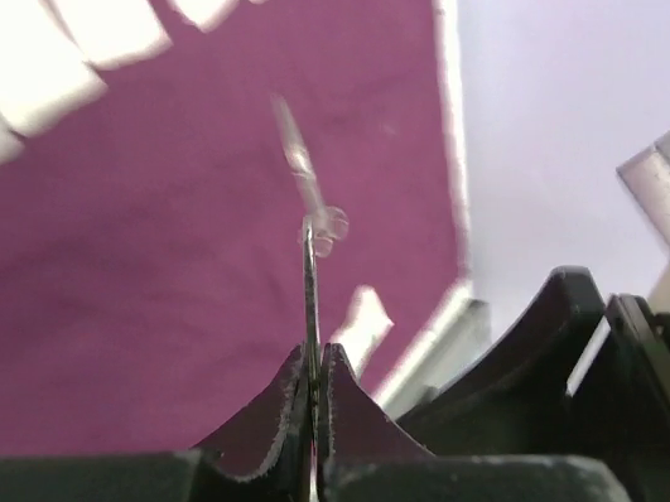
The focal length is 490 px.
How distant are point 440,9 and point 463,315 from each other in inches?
16.13

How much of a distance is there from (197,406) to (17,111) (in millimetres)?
204

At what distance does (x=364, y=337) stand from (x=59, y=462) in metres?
0.469

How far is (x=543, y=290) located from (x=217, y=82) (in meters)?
0.247

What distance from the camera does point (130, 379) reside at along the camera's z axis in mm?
289

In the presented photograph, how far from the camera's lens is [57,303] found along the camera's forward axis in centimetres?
25.1

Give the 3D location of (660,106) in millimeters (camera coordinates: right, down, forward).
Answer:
(360, -160, 532)

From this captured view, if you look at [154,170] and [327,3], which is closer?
[154,170]

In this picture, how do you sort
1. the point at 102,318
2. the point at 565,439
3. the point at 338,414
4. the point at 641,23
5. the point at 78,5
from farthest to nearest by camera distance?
the point at 641,23 > the point at 102,318 > the point at 78,5 > the point at 565,439 > the point at 338,414

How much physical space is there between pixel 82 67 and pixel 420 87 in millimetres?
368

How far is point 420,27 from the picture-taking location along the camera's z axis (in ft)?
1.701

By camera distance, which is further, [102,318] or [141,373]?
[141,373]

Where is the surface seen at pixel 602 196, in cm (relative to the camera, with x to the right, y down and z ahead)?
(33.4, -6.9, 60.4)

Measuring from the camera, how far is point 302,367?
4.68 inches

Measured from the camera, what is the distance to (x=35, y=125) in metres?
0.236

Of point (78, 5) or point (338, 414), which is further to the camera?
point (78, 5)

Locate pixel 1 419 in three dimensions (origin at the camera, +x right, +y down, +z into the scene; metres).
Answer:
(-0.159, 0.081, 0.235)

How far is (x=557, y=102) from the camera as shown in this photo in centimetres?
59.1

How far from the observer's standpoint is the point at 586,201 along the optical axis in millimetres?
617

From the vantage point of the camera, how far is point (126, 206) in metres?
0.276

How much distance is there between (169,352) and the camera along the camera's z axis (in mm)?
309

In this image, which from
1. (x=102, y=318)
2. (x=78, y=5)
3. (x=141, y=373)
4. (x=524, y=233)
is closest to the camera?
(x=78, y=5)

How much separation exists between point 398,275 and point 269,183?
22.1cm
